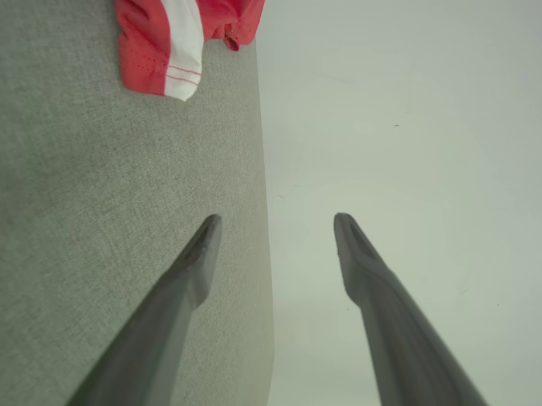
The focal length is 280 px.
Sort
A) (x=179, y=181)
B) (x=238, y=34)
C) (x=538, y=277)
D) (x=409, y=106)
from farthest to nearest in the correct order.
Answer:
(x=538, y=277)
(x=409, y=106)
(x=238, y=34)
(x=179, y=181)

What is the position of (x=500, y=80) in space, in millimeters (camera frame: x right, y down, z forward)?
(447, -240, 521)

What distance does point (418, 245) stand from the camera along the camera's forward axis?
2.290ft

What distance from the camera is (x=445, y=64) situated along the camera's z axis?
52.8 centimetres

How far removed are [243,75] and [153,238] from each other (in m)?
0.255

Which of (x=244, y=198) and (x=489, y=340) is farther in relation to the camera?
(x=489, y=340)

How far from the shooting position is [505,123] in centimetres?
54.9

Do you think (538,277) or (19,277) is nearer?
(19,277)

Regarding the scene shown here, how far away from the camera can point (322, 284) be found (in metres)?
0.811

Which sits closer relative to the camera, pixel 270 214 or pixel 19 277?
pixel 19 277

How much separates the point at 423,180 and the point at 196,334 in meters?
0.599

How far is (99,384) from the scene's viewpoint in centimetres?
5.1

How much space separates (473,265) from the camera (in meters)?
0.693

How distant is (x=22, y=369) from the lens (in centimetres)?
10.4

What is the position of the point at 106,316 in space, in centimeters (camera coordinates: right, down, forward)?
(-8.7, 6.0, 14.2)

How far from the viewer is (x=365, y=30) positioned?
529 millimetres

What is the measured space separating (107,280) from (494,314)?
98.8 centimetres

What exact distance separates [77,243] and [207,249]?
7.9 centimetres

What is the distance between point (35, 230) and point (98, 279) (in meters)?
0.041

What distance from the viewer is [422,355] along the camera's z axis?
0.191 ft

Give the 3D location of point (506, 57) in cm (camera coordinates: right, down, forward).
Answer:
(44.4, -27.6, 50.4)

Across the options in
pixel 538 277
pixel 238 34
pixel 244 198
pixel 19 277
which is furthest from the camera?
pixel 538 277

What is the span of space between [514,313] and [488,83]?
2.129 feet
